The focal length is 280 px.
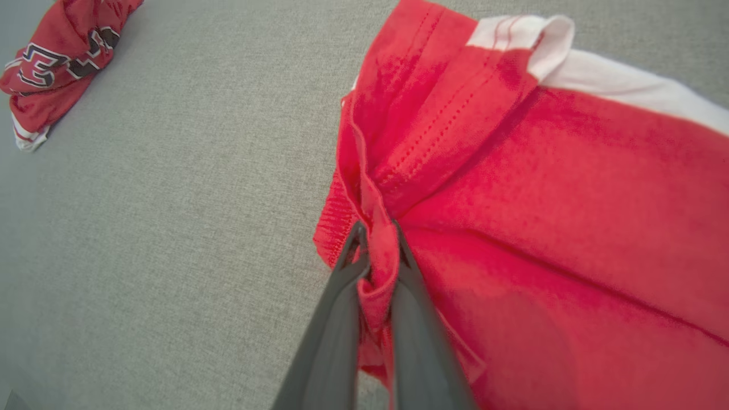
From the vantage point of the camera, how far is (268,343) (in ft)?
0.512

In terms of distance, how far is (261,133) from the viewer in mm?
202

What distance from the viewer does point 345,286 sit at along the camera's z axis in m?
0.074

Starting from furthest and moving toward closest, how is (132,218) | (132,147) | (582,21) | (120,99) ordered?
(120,99) → (132,147) → (132,218) → (582,21)

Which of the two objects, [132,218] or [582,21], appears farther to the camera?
[132,218]

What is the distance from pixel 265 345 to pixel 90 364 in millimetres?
162

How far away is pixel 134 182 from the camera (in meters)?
0.230

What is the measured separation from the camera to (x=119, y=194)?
232 millimetres

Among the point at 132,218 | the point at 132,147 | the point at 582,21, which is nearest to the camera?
the point at 582,21

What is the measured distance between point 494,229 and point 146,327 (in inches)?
8.98

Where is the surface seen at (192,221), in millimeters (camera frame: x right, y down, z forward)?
(-121, 12, 197)

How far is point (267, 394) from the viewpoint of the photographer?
0.150 m

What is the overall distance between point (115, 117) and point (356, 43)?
0.254 m

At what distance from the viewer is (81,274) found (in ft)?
0.732

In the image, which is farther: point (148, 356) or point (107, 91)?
point (107, 91)

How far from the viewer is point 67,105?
31.4cm

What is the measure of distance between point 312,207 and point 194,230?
0.091m

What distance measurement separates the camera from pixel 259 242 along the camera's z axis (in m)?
0.175

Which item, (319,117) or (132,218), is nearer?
(319,117)

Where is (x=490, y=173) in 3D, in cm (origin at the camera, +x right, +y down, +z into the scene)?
(5.9, -1.4, 13.1)

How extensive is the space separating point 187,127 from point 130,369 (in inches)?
7.20

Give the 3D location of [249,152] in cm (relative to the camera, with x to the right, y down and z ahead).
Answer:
(-8.2, -3.7, 20.0)

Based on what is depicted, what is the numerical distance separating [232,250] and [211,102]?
0.133m
